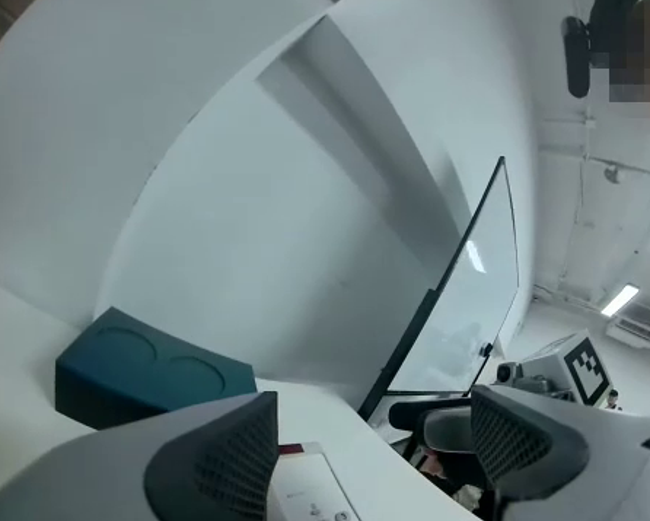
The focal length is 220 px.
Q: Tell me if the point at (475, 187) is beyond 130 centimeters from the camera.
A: no
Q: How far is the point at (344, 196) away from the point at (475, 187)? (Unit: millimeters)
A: 613 millimeters
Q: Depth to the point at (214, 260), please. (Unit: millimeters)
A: 528 millimeters
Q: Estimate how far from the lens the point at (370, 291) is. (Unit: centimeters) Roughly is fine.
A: 83 centimeters
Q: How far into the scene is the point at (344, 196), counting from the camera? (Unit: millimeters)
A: 671 millimeters
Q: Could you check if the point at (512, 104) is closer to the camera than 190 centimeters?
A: yes
